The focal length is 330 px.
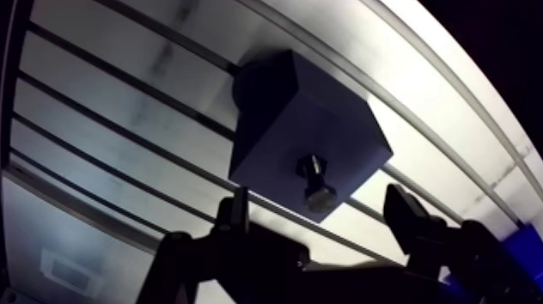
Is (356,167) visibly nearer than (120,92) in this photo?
Yes

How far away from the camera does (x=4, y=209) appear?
0.312 m

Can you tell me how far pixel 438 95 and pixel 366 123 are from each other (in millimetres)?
94

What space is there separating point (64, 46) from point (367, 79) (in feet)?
0.805

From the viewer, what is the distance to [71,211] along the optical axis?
1.025 feet

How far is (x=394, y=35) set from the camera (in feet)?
0.717

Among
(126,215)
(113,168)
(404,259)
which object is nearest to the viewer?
(113,168)

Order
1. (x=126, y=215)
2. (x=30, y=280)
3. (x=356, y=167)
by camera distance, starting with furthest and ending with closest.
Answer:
(x=30, y=280), (x=126, y=215), (x=356, y=167)

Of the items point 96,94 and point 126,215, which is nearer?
point 96,94

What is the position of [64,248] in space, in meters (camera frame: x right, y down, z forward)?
(-0.267, 0.124, 0.351)

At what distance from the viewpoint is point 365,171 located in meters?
0.201

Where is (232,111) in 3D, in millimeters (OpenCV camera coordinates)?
(-30, -32, 256)

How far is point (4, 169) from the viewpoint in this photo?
282 millimetres

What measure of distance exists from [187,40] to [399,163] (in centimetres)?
20.8

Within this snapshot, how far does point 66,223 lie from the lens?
1.052 feet

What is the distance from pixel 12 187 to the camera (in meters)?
0.288

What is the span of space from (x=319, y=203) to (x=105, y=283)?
0.379 meters

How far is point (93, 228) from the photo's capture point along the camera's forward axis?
323mm

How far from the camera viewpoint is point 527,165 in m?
0.289

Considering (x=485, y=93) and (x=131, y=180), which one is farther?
(x=131, y=180)

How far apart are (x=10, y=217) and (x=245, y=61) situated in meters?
0.360

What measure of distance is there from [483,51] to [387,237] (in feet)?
0.733

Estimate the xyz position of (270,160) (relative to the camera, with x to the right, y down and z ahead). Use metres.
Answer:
(-0.001, 0.005, 0.196)
